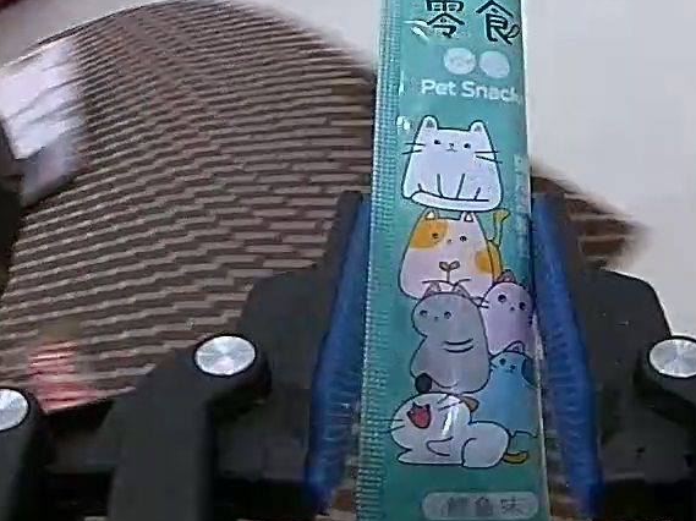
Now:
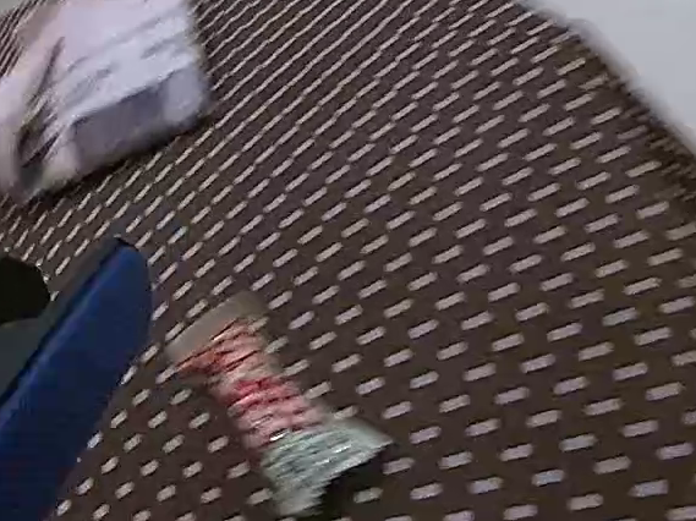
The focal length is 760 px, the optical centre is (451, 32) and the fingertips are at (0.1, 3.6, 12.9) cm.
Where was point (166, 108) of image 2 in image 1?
[45, 163]
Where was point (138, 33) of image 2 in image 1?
[38, 103]
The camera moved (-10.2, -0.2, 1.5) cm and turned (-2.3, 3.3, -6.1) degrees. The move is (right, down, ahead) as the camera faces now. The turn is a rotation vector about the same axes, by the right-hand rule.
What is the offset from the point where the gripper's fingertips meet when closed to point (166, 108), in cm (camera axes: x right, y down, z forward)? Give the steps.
Same point in image 1: (45, 163)
Lens distortion: too large to triangulate
Depth ≈ 30.2 cm
Right of the camera ≈ -12.0 cm
Down from the camera ≈ 3.2 cm
From the fingertips = (right, down, depth) − fingertips = (-12.0, 3.2, 30.2) − (0.1, 3.6, 12.9) = (-12.1, -0.4, 17.3) cm
If I closed now, would that point be between the fingertips? no
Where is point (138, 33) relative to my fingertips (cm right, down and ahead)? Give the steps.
Same point in image 1: (38, 103)
Lens distortion: too large to triangulate
Depth ≈ 31.8 cm
Right of the camera ≈ -13.9 cm
Down from the camera ≈ 0.1 cm
From the fingertips = (right, down, depth) − fingertips = (-13.9, 0.1, 31.8) − (0.1, 3.6, 12.9) = (-14.0, -3.5, 18.9) cm
If I closed now, would that point be between the fingertips? no
